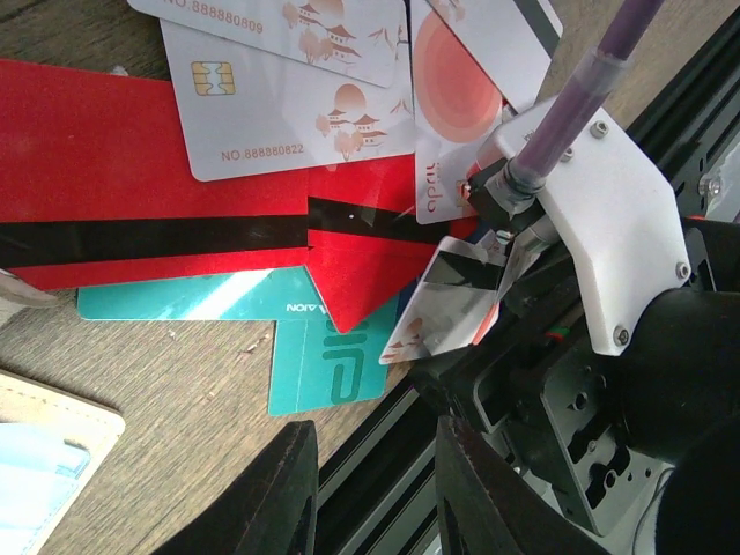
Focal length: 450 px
Question: What is the two-direction offset between the gripper axis and the red credit card at pixel <104, 205>?
Answer: left: 3 in, up: 2 in

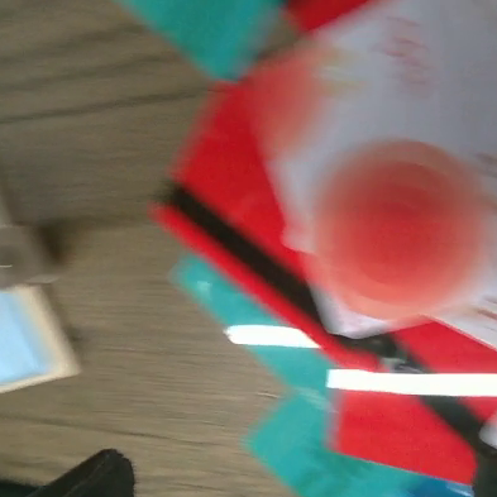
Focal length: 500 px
Question: What is the two-direction offset between the gripper axis and the teal card at pixel <220, 34>?
Answer: left: 1 in, up: 3 in

